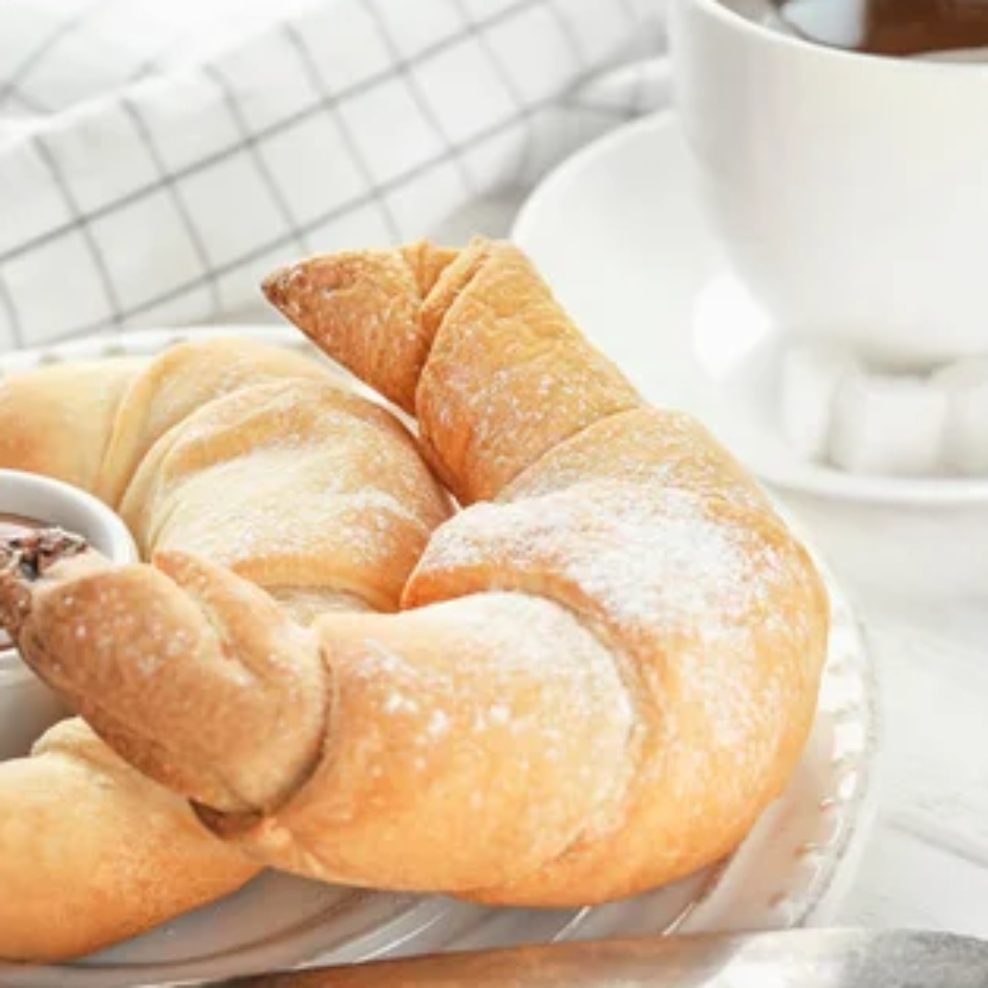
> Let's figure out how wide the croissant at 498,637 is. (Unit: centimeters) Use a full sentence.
The real width of the croissant at 498,637 is roughly 11 cm.
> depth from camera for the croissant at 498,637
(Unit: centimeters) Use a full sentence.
The depth of the croissant at 498,637 is 46 cm.
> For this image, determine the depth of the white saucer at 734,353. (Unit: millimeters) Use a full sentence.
From where the picture was taken, the white saucer at 734,353 is about 646 mm away.
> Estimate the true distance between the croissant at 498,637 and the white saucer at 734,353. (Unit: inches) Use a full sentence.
The segment joining the croissant at 498,637 and the white saucer at 734,353 has a length of 8 in.
